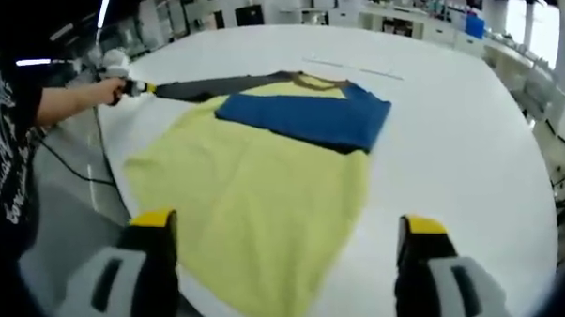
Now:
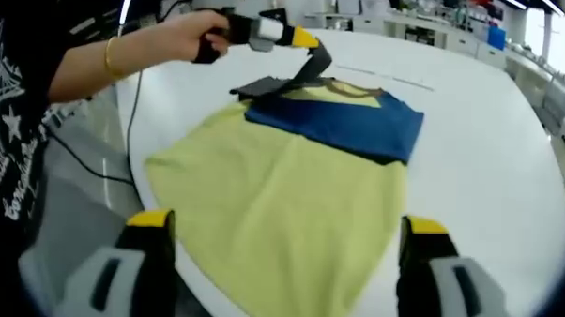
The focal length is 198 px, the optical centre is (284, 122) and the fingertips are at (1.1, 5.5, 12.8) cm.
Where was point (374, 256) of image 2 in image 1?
[335, 244]
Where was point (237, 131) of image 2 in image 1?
[207, 129]
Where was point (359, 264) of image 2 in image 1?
[321, 251]
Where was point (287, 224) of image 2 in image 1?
[252, 217]
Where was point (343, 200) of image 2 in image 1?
[305, 189]
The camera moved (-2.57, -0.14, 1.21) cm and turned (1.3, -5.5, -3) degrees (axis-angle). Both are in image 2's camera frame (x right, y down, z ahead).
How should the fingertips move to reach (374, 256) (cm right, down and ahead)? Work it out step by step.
In image 1: (335, 244)
Lens distortion: too large to triangulate
Depth by eye ≈ 14.0 cm
Right of the camera ≈ 8.5 cm
Down from the camera ≈ 12.7 cm
Offset = (right, down, depth) - fingertips = (8.5, 12.7, 14.0) - (1.1, 5.5, 12.8) = (7.4, 7.2, 1.2) cm
Between the fingers? no
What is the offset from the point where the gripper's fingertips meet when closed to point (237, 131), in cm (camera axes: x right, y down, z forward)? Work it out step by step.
In image 1: (207, 129)
Lens distortion: small
Without the rotation = (207, 129) rotated by (-1.3, 5.5, 3) degrees = (228, 130)
Shift in x = 228 - 237 = -9 px, too small to triangulate
Depth by eye ≈ 33.5 cm
Right of the camera ≈ -8.0 cm
Down from the camera ≈ 1.7 cm
Offset = (right, down, depth) - fingertips = (-8.0, 1.7, 33.5) - (1.1, 5.5, 12.8) = (-9.1, -3.8, 20.7) cm
Between the fingers? no
